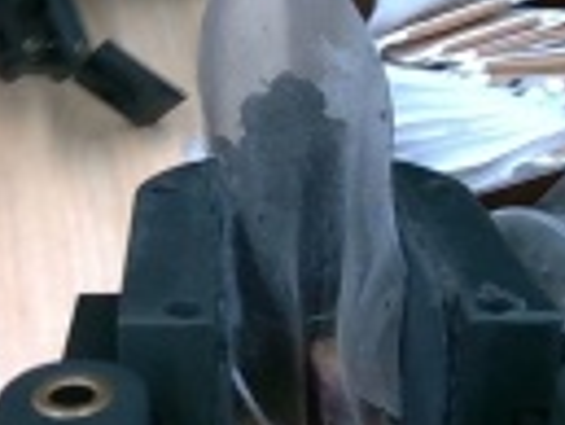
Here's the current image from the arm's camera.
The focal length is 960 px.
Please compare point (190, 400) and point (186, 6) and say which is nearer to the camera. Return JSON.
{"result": "point (190, 400)"}
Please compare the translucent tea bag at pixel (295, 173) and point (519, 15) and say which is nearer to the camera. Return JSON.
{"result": "translucent tea bag at pixel (295, 173)"}
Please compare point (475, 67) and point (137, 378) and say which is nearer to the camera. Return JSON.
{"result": "point (137, 378)"}
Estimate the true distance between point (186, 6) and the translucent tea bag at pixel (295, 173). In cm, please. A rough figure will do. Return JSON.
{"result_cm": 35}
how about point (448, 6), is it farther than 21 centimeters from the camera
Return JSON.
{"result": true}
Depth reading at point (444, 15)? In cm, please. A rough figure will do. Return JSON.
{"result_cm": 36}
